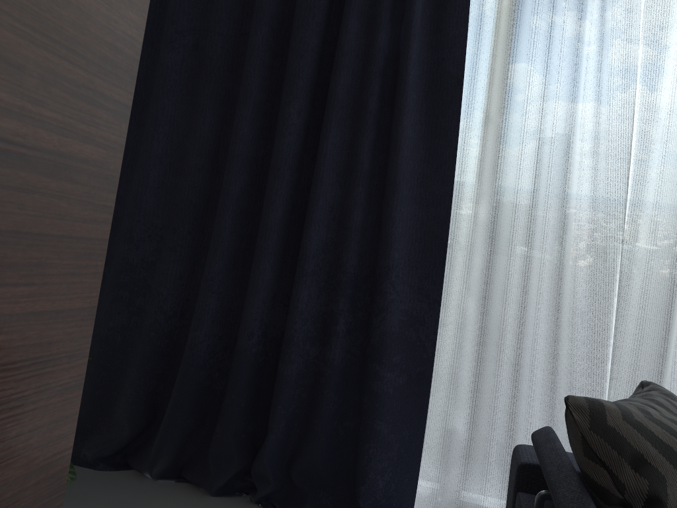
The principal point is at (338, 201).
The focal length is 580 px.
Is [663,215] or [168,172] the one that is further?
[168,172]

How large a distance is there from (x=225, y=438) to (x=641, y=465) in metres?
1.55

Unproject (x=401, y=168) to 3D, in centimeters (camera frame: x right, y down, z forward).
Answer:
(23, -12, 216)

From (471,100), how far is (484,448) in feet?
4.18

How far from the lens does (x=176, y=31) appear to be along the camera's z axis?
242 cm

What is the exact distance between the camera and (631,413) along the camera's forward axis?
1.07 m

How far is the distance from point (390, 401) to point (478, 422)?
323 mm

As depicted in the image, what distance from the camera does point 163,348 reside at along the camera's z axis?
231cm

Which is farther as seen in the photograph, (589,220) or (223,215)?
(223,215)

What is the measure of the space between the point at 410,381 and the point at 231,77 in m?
1.39

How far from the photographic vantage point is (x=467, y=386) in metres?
2.11

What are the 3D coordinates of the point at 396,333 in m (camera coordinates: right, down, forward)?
(0.21, 0.47, 2.11)

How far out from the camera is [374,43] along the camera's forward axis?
7.37 feet

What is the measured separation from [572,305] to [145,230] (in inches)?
65.5

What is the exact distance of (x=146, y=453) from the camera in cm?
226

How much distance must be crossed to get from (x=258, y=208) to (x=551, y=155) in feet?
3.73

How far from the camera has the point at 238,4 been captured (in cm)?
243

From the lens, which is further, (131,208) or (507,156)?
(131,208)

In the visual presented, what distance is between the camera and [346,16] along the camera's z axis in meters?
2.26

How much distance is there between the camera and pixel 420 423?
6.86 feet

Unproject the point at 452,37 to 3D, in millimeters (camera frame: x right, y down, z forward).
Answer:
(430, -620, 2202)
